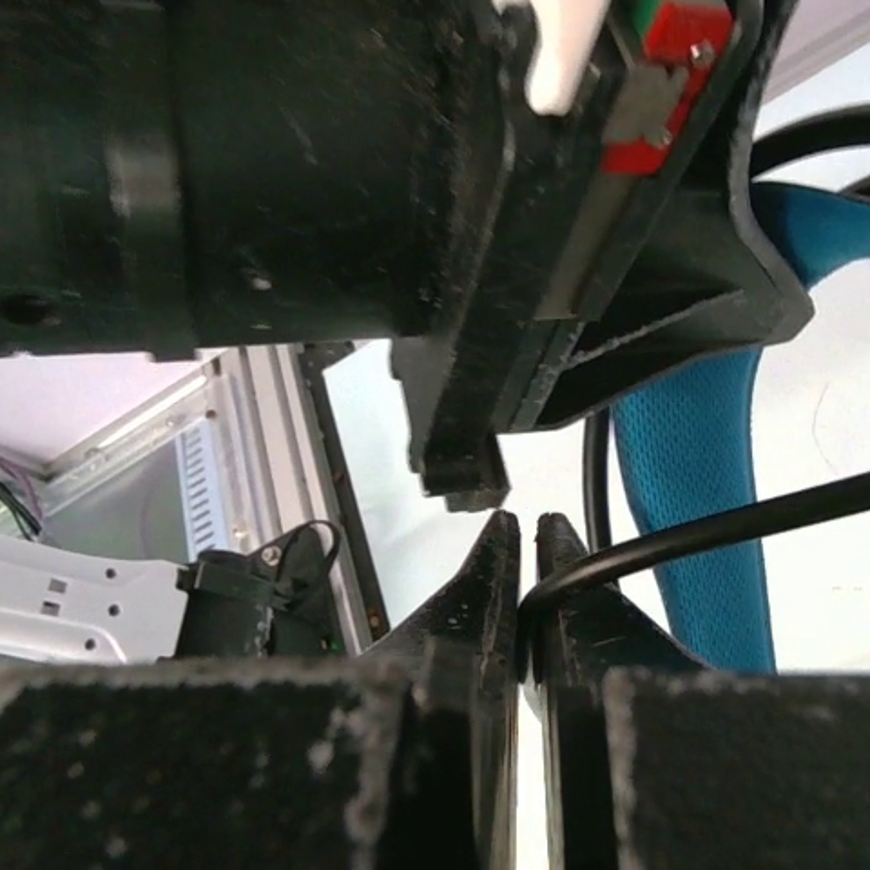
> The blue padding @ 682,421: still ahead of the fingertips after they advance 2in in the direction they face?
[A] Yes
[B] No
B
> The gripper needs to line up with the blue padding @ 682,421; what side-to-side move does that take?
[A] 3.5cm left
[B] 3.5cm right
B
